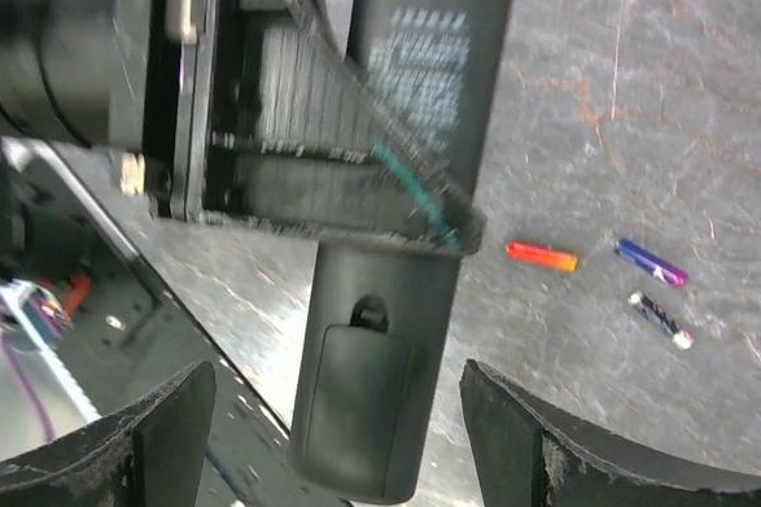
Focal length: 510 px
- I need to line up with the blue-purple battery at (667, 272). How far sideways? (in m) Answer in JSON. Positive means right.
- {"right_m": 0.20}
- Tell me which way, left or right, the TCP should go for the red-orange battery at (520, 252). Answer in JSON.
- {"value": "right"}
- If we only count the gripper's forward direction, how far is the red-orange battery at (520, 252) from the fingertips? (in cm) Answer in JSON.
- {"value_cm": 16}
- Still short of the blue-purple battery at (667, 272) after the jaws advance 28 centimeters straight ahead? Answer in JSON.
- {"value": false}
